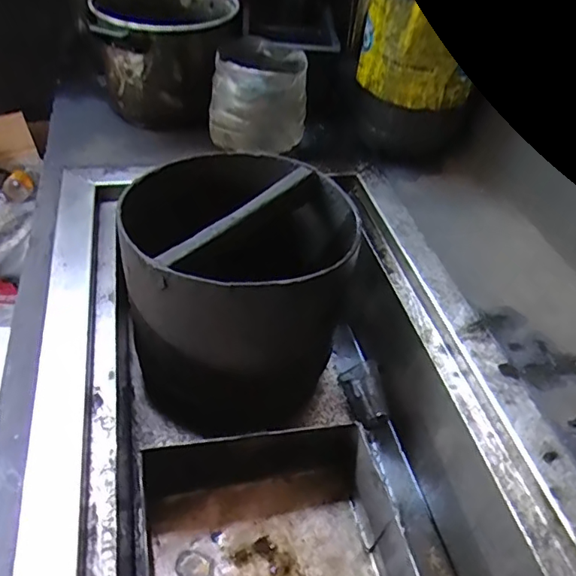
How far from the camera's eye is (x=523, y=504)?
1.793ft

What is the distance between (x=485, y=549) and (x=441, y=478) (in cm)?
10.7

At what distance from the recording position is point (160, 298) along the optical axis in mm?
619

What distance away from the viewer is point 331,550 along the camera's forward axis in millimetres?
661

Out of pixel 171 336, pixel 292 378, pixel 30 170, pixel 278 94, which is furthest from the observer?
pixel 30 170

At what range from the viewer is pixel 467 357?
654mm

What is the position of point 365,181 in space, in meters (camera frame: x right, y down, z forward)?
(0.133, -0.182, 0.917)

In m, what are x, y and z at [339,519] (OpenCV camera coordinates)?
(0.066, 0.297, 0.688)

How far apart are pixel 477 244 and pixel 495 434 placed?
31.4cm

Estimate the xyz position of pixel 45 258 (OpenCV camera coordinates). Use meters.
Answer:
(-0.313, -0.038, 0.692)

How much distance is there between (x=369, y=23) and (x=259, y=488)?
72.9 cm

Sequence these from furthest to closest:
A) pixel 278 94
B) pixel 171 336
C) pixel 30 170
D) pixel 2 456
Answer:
pixel 30 170 → pixel 278 94 → pixel 171 336 → pixel 2 456

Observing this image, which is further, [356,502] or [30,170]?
[30,170]

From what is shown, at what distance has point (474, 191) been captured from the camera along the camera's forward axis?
0.90m

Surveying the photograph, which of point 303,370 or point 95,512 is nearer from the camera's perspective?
point 95,512

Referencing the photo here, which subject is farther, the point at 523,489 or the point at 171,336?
the point at 171,336

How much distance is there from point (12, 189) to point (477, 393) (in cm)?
118.5

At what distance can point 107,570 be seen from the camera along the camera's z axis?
1.538 ft

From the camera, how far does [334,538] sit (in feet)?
2.20

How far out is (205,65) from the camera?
0.91 meters

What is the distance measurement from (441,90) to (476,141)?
152 millimetres

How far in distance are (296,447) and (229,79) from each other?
1.872 feet

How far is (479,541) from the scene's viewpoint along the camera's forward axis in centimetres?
59.9
